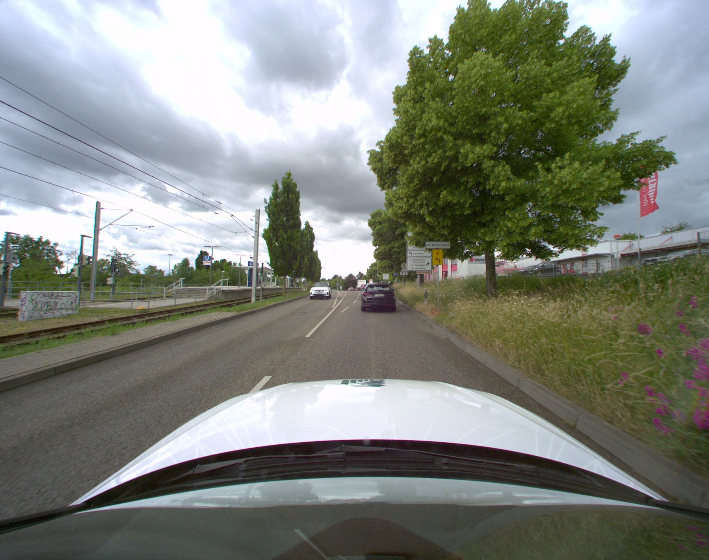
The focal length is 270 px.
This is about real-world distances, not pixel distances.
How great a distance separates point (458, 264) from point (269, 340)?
5359 centimetres

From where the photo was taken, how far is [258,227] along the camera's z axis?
2195 cm

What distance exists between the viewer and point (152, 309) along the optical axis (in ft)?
52.4

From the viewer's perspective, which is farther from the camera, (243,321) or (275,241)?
(275,241)

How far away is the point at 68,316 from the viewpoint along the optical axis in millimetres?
13336

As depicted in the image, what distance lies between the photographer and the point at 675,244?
12886mm

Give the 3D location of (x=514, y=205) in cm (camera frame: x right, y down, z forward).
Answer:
(489, -227, 837)

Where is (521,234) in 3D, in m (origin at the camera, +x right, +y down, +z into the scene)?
(4.84, -1.28, 7.92)

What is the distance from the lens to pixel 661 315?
370 cm

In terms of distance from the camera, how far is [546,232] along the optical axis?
25.8ft

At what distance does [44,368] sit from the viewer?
4.38 m

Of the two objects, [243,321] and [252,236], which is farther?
[252,236]

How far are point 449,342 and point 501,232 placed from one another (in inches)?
164

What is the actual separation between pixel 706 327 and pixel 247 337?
28.2 feet

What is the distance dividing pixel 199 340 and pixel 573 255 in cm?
5820

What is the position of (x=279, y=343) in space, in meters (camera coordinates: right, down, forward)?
(-2.04, 1.61, 6.73)

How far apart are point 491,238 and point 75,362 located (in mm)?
10305

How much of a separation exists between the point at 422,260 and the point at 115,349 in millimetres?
19063

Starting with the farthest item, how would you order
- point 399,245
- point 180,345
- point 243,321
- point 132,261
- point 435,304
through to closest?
1. point 132,261
2. point 399,245
3. point 435,304
4. point 243,321
5. point 180,345

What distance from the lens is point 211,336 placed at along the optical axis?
299 inches

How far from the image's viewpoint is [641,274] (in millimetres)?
6513

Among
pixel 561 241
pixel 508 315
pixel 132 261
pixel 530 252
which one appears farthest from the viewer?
pixel 132 261

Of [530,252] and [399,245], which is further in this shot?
[399,245]
